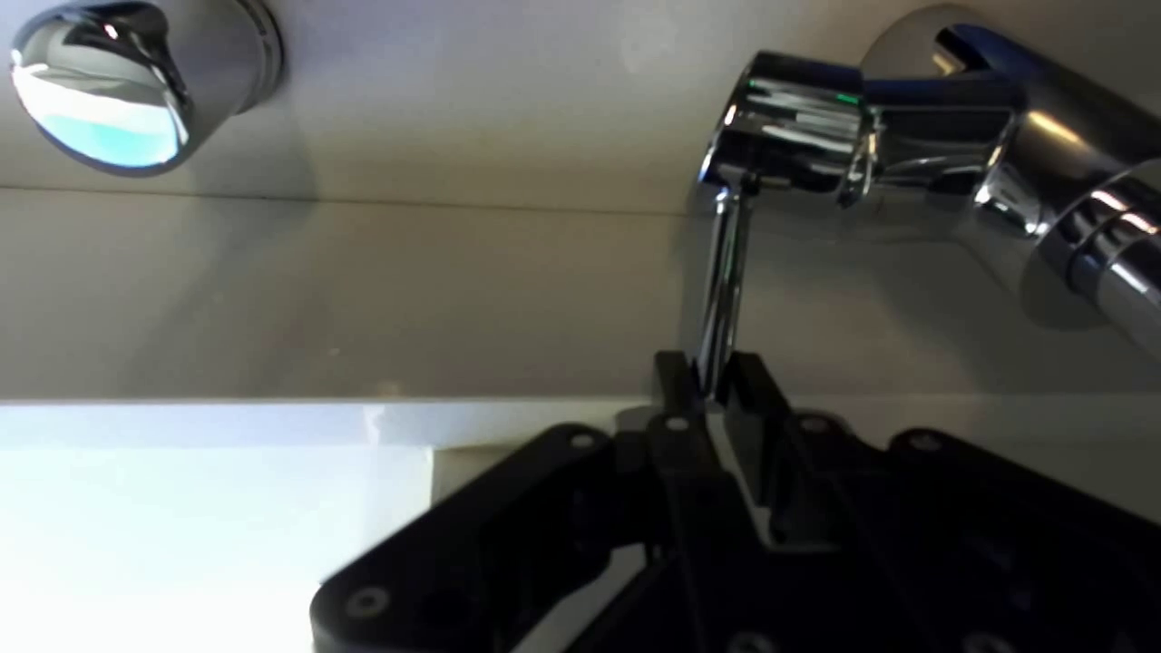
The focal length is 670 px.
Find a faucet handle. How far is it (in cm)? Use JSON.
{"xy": [723, 282], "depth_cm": 16.8}
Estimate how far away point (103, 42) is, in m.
0.157
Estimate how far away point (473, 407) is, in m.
0.186
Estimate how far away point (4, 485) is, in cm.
22.0
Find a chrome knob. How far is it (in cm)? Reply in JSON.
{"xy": [104, 99], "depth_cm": 16.1}
